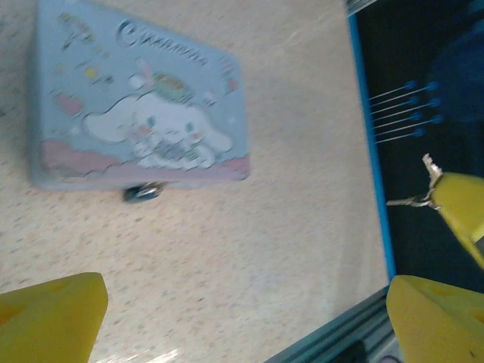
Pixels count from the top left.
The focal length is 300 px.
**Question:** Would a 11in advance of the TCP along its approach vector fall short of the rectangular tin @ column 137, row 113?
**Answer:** no

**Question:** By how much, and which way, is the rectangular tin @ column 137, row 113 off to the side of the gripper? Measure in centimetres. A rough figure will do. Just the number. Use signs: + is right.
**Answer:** -8

